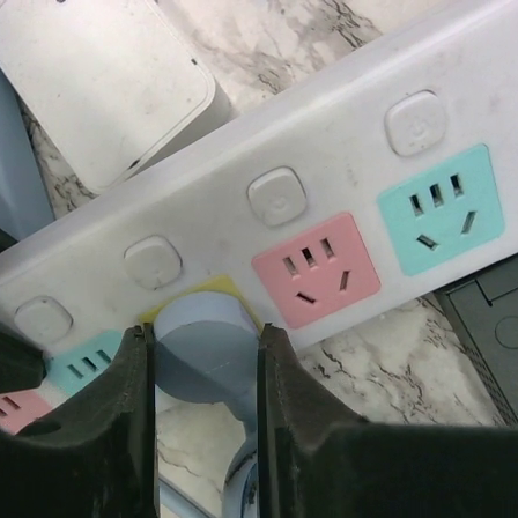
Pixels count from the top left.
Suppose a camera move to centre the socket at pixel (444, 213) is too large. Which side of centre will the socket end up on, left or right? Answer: left
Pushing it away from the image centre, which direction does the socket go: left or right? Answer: right
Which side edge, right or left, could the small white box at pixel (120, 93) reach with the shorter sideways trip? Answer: left
